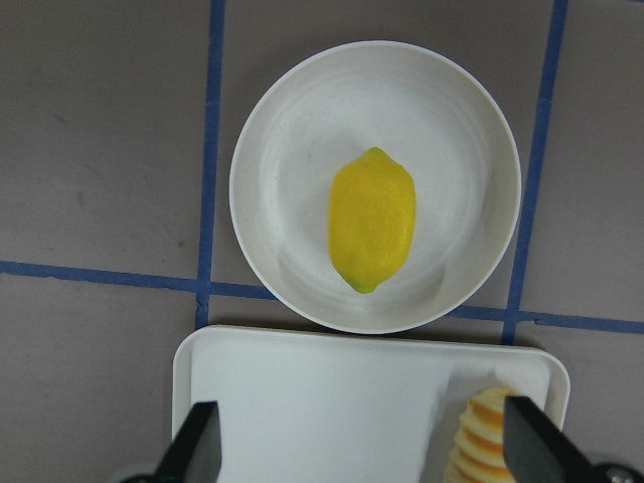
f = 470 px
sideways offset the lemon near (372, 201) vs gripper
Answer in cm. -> Right by 1.6 centimeters.
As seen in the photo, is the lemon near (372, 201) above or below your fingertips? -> Above.
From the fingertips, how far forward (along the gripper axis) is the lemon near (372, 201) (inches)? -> About 5.1 inches.
